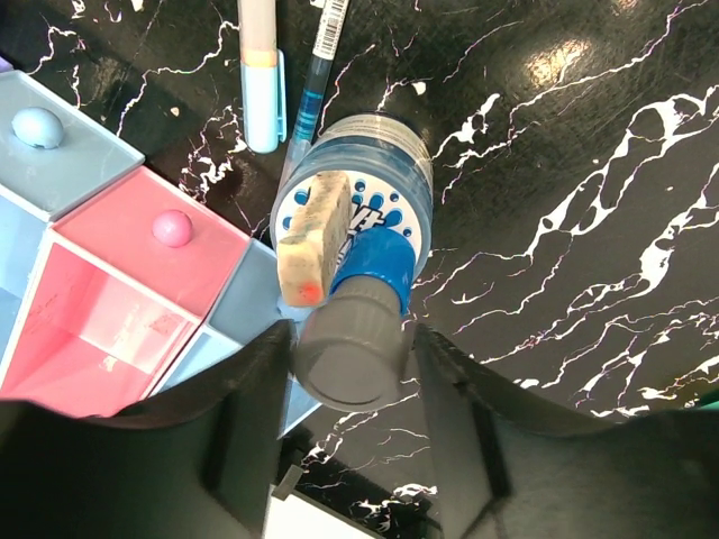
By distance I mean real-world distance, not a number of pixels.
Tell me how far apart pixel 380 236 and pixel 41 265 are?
16.1cm

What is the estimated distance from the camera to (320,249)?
119 mm

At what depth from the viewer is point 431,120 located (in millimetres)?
211

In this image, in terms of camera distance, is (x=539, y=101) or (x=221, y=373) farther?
(x=539, y=101)

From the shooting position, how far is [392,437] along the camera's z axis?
349 millimetres

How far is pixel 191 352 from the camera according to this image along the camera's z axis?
12.62 inches

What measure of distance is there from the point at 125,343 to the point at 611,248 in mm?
331

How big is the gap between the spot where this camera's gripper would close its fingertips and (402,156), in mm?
72

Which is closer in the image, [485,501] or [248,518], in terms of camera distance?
[485,501]

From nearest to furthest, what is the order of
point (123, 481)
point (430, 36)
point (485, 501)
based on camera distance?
point (123, 481)
point (485, 501)
point (430, 36)

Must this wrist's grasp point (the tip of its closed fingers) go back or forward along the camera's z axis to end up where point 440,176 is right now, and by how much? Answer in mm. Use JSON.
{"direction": "forward", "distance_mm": 76}

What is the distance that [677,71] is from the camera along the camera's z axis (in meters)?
0.185

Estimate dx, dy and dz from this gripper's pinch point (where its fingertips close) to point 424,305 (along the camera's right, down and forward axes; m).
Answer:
(0.041, 0.001, 0.123)

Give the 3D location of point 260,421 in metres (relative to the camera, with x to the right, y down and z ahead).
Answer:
(-0.023, 0.033, 0.098)

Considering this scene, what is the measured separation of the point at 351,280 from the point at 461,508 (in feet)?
0.232

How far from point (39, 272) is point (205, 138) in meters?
0.102

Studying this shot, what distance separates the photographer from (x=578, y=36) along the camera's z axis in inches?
7.20

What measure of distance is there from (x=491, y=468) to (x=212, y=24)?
217 millimetres

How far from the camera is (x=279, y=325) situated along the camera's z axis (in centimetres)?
13.7

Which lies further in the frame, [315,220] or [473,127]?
[473,127]

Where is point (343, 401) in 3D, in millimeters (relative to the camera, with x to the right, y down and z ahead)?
(-5, 37, 126)

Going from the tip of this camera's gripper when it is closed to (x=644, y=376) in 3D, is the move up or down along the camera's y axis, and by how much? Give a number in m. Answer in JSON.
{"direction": "down", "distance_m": 0.047}

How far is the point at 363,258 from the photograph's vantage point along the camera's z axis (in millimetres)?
145

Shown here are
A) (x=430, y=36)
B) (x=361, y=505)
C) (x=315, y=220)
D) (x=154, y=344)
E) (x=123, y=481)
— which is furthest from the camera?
(x=361, y=505)

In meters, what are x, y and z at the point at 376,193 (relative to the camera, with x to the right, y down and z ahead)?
(0.006, -0.029, 0.160)

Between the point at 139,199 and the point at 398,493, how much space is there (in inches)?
12.79

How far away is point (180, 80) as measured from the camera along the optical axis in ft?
0.712
